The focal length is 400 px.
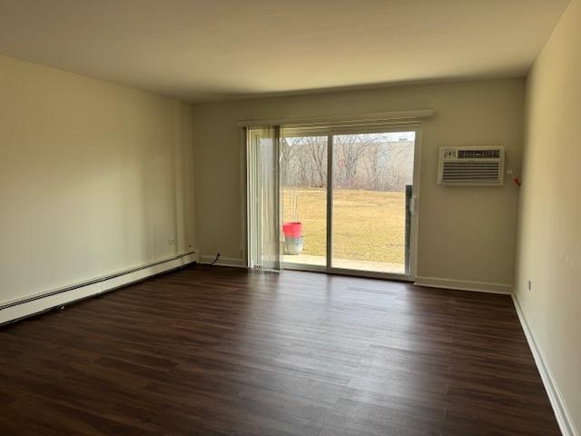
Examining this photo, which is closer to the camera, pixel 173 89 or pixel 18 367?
pixel 18 367

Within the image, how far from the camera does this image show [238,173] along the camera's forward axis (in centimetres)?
601

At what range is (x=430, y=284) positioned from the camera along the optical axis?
16.5ft

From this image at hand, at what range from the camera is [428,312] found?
4.06 m

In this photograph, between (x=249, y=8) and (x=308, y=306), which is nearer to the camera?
(x=249, y=8)

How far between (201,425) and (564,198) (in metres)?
2.50

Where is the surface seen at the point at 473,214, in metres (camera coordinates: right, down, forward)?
(2.16, -0.04, 4.77)

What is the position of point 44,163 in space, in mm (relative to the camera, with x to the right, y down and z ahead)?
(-2449, -548, 4023)

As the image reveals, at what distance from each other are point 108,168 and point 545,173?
4442 mm

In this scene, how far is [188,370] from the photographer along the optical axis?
285cm

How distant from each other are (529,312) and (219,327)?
2.73 meters

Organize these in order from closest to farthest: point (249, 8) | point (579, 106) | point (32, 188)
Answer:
1. point (579, 106)
2. point (249, 8)
3. point (32, 188)

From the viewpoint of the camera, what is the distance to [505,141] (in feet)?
15.1

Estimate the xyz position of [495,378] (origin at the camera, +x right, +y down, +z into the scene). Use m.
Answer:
(1.38, 1.08, 2.72)

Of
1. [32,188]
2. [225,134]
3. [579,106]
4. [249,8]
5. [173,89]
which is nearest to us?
[579,106]

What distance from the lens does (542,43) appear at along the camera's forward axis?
10.8 ft

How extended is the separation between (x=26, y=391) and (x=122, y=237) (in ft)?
8.62

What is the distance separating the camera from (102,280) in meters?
4.66

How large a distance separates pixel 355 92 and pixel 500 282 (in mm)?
2910

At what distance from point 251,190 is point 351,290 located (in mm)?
2097

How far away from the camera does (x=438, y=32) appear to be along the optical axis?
120 inches

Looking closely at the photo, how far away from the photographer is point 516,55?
367 cm
